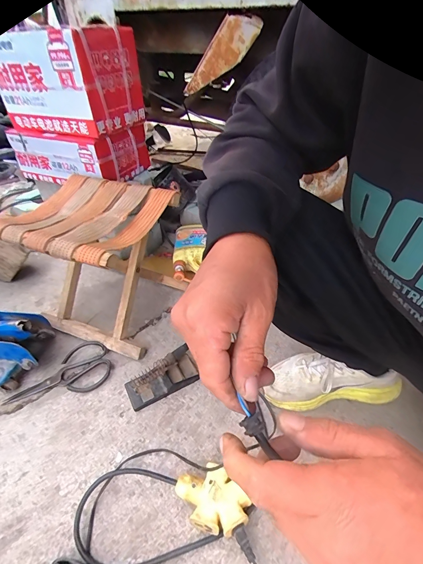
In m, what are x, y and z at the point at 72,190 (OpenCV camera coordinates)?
(-0.337, -0.221, 0.724)

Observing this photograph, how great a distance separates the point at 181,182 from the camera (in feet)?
3.351

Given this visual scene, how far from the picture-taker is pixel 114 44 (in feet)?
2.317

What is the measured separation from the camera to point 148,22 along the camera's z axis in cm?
97.5

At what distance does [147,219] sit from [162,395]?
36.7cm

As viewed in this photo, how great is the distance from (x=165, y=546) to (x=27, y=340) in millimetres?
448

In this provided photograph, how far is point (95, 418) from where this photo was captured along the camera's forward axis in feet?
1.921

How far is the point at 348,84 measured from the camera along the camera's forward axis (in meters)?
0.249

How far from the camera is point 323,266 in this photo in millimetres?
385

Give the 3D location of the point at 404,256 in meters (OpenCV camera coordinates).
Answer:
(0.176, -0.023, 0.273)

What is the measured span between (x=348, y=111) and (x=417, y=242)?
0.423 feet

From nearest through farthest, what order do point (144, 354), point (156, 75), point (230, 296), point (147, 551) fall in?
point (230, 296), point (147, 551), point (144, 354), point (156, 75)

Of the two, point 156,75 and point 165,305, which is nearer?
point 165,305

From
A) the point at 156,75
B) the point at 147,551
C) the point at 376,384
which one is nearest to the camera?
the point at 147,551

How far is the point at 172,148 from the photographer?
6.363 feet

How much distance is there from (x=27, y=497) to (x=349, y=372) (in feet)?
1.926

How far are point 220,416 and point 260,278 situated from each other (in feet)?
1.478

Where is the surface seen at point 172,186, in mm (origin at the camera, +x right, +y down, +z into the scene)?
(-130, -323, 1012)

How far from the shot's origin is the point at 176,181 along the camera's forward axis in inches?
39.62

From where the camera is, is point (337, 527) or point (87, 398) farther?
point (87, 398)

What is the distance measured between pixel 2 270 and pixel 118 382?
1.627 ft

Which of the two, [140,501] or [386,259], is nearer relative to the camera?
[386,259]

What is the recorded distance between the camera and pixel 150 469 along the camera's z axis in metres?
0.519
